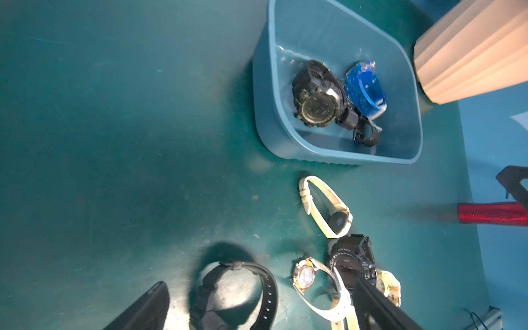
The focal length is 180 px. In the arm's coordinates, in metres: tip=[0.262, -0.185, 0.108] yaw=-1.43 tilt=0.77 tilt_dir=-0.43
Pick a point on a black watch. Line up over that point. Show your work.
Black watch: pixel (237, 265)
Going straight down, the gripper lands at: (214, 243)
Error right in the picture ≈ 0.015 m
Error up in the picture ≈ -0.015 m
Picture right, in the arm's axes = (cos(yaw), sin(yaw)) = (cos(-1.43), sin(-1.43)) = (0.140, -0.990)
Picture up, in the arm's axes = (-sin(yaw), cos(yaw)) = (0.990, 0.140)
Move = error right × picture right + error up × picture up = 0.015 × (0.140, -0.990) + (-0.015) × (0.990, 0.140) = (-0.013, -0.017) m
Target = tip + move = (0.262, -0.185) + (-0.013, -0.017) = (0.249, -0.202) m
Length of the move = √((-0.013)² + (-0.017)²) = 0.021 m
Lined up before the move (within 0.02 m)? 0.021 ≥ 0.02, so no
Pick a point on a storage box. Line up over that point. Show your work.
Storage box: pixel (264, 114)
Going straight down, the gripper lands at: (214, 243)
Error right in the picture ≈ 0.033 m
Error up in the picture ≈ 0.114 m
Picture right, in the arm's axes = (cos(yaw), sin(yaw)) = (cos(-1.43), sin(-1.43)) = (0.140, -0.990)
Picture up, in the arm's axes = (-sin(yaw), cos(yaw)) = (0.990, 0.140)
Move = error right × picture right + error up × picture up = 0.033 × (0.140, -0.990) + 0.114 × (0.990, 0.140) = (0.117, -0.017) m
Target = tip + move = (0.262, -0.185) + (0.117, -0.017) = (0.379, -0.202) m
Length of the move = √(0.117² + (-0.017)²) = 0.118 m
Lined up before the move (within 0.02 m)? 0.118 ≥ 0.02, so no
